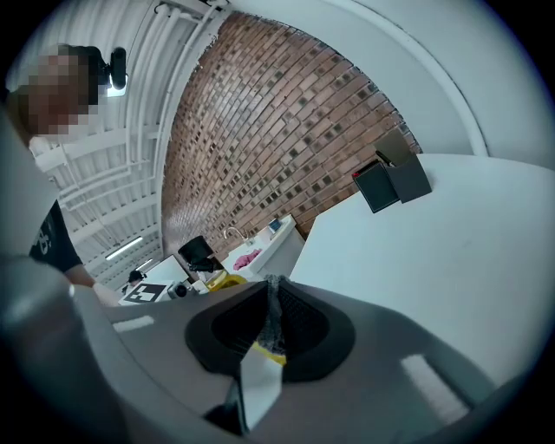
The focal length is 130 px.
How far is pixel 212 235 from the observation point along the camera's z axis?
4.985ft

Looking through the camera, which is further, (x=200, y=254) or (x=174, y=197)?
(x=174, y=197)

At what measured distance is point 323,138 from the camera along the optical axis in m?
0.59

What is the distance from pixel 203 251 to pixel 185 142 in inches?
59.38

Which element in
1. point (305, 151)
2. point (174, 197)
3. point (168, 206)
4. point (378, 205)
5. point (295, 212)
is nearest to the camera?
point (378, 205)

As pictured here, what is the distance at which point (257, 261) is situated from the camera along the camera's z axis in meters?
0.55

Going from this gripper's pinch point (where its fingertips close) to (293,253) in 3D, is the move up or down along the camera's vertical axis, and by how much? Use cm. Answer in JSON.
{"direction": "down", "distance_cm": 16.5}

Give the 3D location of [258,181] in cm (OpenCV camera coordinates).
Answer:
(-11.5, -24.4, 89.1)

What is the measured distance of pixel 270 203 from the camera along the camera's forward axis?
3.011 ft

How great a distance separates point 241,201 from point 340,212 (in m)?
0.77

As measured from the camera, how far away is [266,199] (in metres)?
0.92

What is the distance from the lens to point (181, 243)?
2.38 m

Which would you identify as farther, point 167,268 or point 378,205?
point 167,268

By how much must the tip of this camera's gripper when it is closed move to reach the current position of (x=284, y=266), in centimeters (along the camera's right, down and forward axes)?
(5.6, 20.8, 55.0)

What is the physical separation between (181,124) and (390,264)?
1.75 meters

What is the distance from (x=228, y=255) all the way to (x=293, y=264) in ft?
3.57

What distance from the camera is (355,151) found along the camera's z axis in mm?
549

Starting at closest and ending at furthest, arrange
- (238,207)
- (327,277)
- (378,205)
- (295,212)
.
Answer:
(327,277)
(378,205)
(295,212)
(238,207)

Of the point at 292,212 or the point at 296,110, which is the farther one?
the point at 292,212

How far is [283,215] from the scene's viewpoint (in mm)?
914

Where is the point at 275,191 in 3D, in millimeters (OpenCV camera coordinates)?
(0, -170, 863)

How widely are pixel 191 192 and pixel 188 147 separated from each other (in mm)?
515

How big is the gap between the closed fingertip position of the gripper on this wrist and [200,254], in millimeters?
78

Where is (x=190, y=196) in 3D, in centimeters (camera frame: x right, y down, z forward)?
(-102.6, -24.5, 141.6)

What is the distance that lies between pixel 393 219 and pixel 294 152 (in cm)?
61.3

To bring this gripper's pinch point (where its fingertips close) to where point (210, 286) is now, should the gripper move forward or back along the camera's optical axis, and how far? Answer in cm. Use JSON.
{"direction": "forward", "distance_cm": 1.9}

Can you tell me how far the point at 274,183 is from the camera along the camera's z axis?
2.759ft
